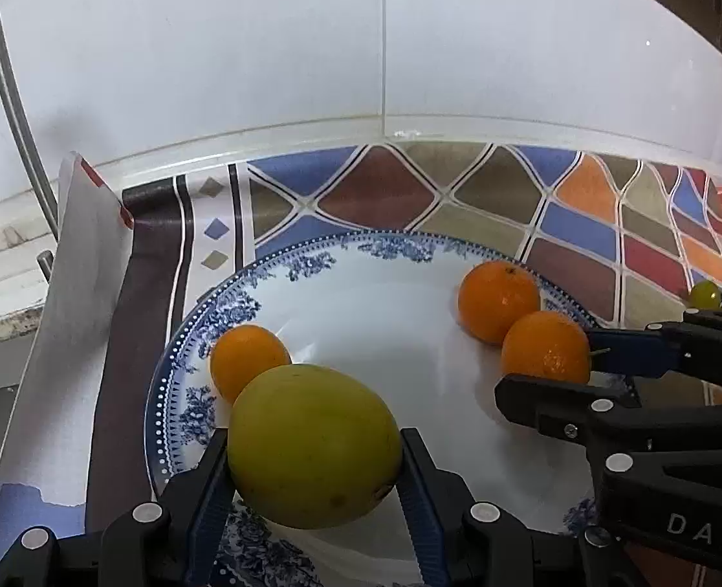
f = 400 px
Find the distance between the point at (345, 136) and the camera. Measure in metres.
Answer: It's about 0.284 m away.
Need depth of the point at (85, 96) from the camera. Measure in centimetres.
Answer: That's 19.8 cm.
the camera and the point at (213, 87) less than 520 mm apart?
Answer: yep
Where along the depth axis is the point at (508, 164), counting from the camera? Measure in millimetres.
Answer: That's 304 mm.
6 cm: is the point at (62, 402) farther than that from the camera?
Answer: yep
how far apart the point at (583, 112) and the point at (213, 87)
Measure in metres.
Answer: Just about 0.343 m.
